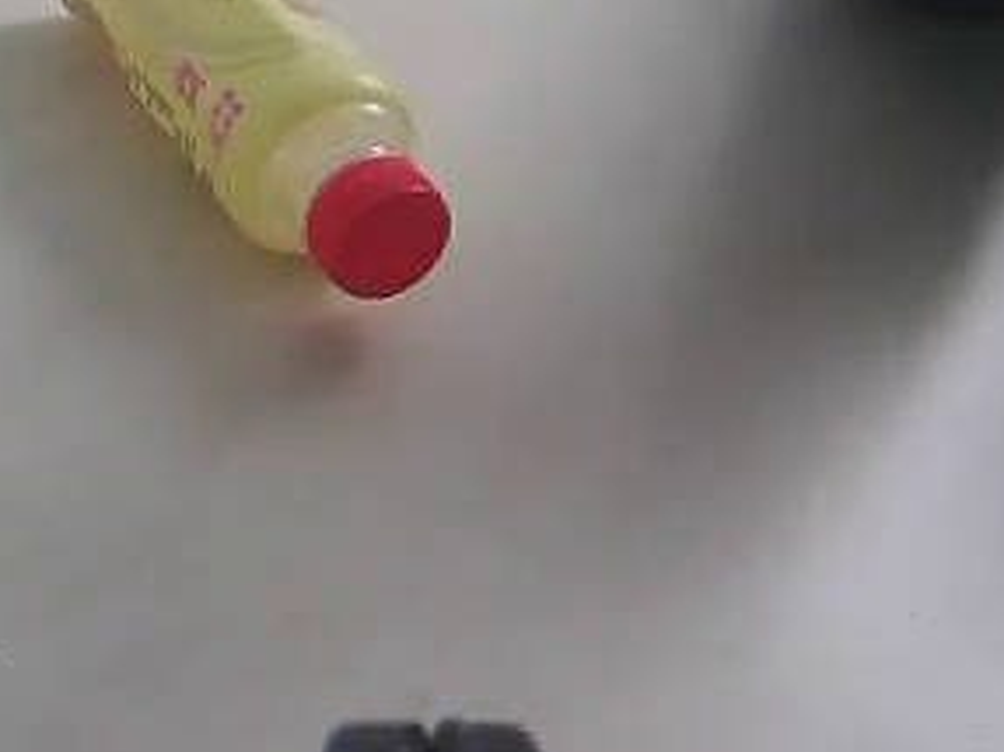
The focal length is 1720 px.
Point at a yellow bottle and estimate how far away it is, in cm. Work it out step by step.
Position in the image: (267, 96)
Opposite edges: (177, 142), (320, 13)
Apparent size = √((320 − 177)² + (142 − 13)²) = 193 px
Real size ≈ 5.9 cm
Distance from the camera = focal length × real size ÷ apparent size = 1720 × 5.9 ÷ 193 = 52.6 cm
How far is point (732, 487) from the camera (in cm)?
48.9
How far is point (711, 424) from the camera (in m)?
0.510
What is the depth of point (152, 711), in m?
0.395
